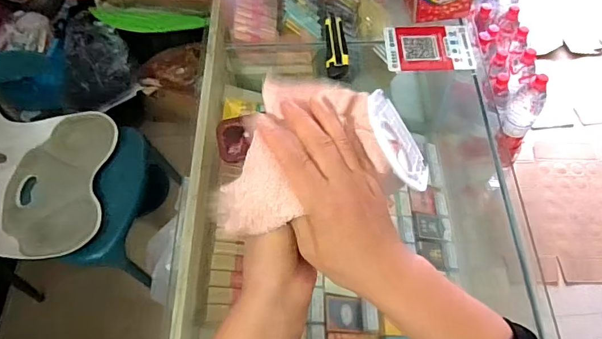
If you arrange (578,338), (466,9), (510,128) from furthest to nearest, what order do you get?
(578,338) > (510,128) > (466,9)

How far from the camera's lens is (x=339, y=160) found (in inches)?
13.95

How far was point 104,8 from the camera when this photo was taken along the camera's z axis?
59.14 inches

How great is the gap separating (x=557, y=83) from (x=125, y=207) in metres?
2.018

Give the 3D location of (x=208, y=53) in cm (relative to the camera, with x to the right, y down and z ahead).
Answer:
(-16.8, -21.9, 84.8)

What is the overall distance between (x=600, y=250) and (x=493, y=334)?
162.6cm

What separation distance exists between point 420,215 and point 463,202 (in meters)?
0.104

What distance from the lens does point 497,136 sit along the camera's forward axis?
117.4cm

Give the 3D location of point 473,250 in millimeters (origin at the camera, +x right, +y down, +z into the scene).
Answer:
(378, 176, 872)

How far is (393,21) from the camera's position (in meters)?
1.132

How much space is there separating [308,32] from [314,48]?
3.8 centimetres

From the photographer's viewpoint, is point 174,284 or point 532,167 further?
point 532,167

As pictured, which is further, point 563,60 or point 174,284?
point 563,60

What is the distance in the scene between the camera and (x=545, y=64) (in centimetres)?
215.5

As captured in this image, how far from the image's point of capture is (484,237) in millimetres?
868

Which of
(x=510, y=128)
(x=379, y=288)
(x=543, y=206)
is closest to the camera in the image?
(x=379, y=288)

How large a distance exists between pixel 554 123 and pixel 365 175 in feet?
6.338

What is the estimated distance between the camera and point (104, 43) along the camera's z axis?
4.916ft

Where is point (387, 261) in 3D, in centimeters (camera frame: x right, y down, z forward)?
(7.3, 7.6, 34.0)

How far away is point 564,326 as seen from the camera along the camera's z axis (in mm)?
1399

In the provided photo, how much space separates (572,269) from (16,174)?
6.123 ft

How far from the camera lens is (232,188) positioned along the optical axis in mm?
367

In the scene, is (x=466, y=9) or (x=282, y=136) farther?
(x=466, y=9)
